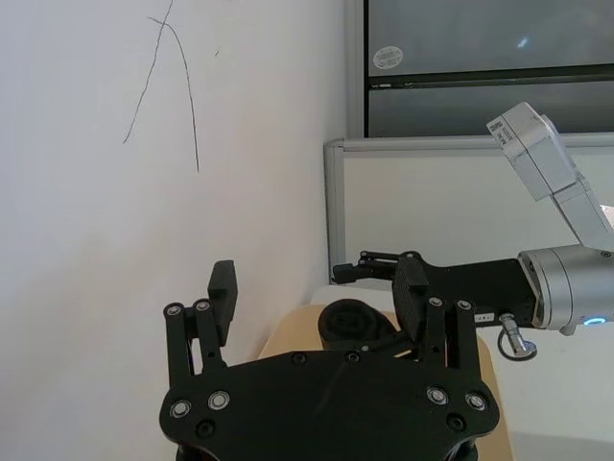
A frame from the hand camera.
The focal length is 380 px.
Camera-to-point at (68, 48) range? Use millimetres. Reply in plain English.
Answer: In this image, the depth of the point at (68, 48) is roughly 184 mm.
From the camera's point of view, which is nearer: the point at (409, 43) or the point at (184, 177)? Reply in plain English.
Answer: Looking at the point at (409, 43) and the point at (184, 177), what sits nearer the lens is the point at (184, 177).
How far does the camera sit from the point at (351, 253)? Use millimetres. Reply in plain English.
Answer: Measured from the camera, the point at (351, 253) is 846 mm away.
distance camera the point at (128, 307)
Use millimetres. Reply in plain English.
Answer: The point at (128, 307) sits 246 mm from the camera.
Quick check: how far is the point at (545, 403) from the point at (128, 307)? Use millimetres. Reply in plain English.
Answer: The segment joining the point at (545, 403) and the point at (128, 307) has a length of 703 mm.
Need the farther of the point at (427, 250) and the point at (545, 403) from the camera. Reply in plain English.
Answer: Of the point at (427, 250) and the point at (545, 403), the one farther from the camera is the point at (427, 250).
